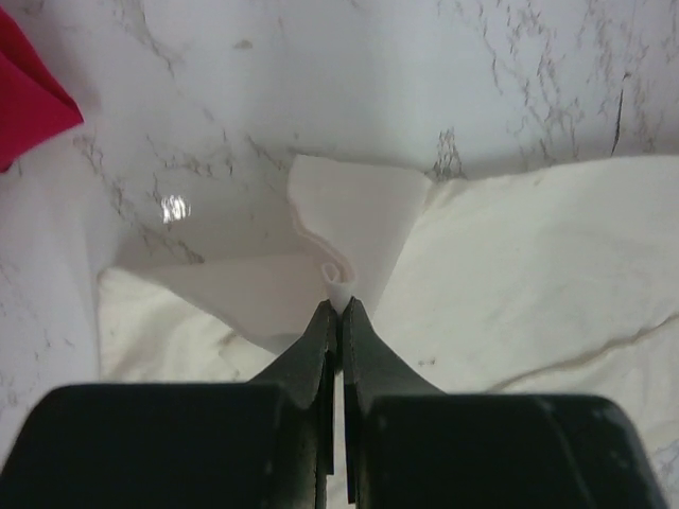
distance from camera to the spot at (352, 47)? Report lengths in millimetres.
Around 270 millimetres.
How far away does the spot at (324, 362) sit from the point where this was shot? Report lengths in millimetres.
Around 90 millimetres.
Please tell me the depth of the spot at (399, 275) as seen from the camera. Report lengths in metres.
Around 0.321 metres.
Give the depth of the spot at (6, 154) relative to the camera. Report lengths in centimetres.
Around 21.4 centimetres.
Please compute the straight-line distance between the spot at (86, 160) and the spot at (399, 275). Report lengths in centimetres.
Around 22.3 centimetres.
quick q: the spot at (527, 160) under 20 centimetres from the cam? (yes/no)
No.
